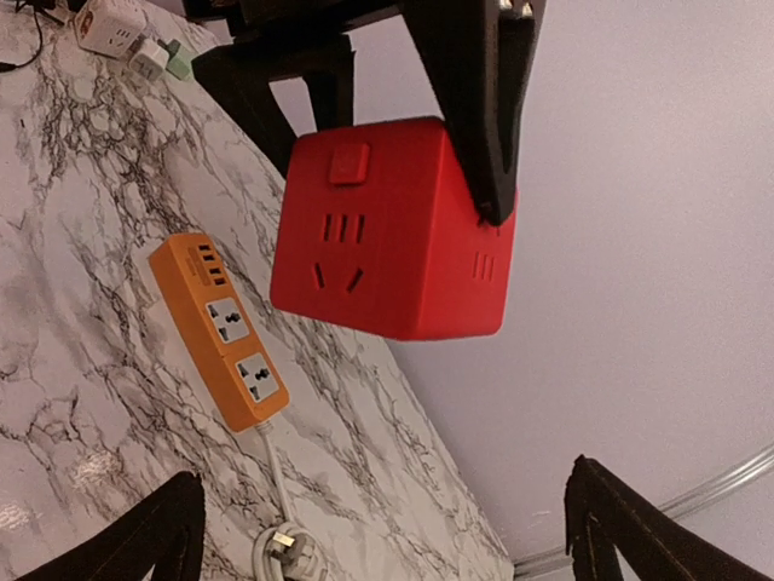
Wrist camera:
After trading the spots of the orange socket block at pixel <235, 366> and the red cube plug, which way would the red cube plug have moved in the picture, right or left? Left
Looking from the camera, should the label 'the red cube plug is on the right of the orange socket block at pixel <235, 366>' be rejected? No
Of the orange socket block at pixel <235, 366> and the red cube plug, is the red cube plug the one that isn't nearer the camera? No
